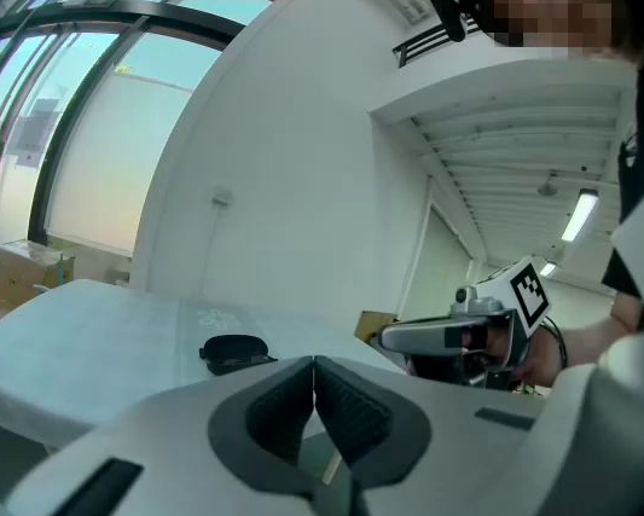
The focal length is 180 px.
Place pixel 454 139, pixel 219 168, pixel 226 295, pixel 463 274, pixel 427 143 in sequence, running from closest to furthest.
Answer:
1. pixel 219 168
2. pixel 226 295
3. pixel 454 139
4. pixel 427 143
5. pixel 463 274

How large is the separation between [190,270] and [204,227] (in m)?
0.239

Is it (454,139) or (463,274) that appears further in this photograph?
(463,274)

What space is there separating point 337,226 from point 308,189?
1.114ft

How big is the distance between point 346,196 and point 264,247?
70.6cm

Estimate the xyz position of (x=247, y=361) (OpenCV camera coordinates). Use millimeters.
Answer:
(-179, 249, 378)

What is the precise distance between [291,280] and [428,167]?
204.6 cm

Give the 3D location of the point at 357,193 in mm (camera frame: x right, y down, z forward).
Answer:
(272, -497, 1370)

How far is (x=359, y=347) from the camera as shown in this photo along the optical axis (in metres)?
0.700

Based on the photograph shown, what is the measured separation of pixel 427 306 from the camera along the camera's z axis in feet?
9.253

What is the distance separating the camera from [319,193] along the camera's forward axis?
119.5 cm

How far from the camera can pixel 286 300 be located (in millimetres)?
1172

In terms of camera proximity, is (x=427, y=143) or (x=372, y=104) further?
(x=427, y=143)

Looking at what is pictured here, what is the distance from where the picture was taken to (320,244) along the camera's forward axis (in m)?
1.256

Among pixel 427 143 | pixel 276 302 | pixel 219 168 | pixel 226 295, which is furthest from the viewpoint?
pixel 427 143

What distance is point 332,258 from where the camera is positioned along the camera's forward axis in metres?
1.329

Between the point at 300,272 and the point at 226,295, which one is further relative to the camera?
the point at 300,272

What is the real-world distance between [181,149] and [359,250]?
135.3cm

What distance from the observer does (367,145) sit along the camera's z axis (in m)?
1.366

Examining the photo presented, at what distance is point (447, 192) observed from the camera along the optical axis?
2263mm

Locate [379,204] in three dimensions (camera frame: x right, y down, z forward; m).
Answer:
(0.503, -0.464, 1.529)

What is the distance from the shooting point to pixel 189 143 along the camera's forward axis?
0.732 m

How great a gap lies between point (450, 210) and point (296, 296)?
2.829 meters
